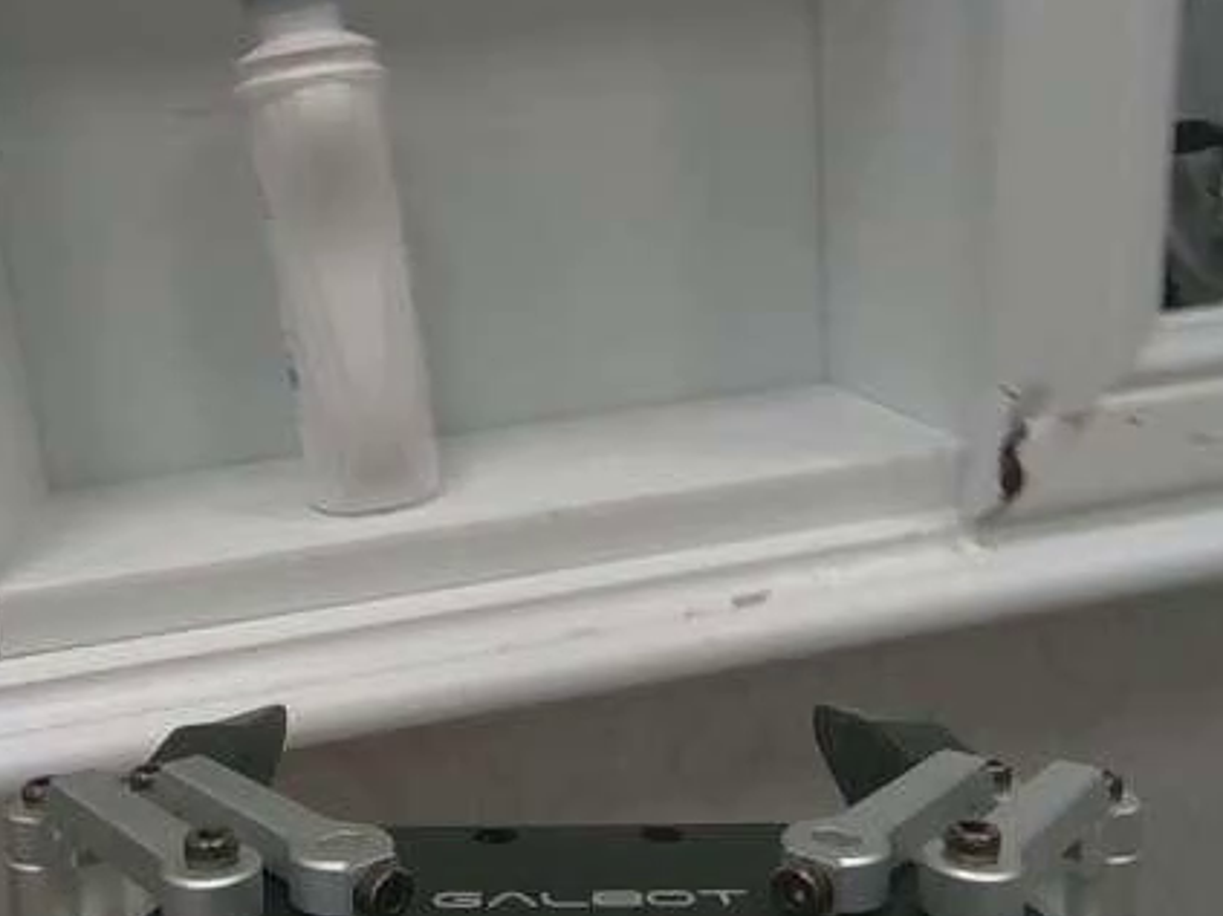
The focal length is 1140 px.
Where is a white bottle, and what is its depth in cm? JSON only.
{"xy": [336, 235], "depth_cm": 28.2}
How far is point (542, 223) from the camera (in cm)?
37.1
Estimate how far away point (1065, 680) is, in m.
0.460
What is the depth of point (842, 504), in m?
0.311
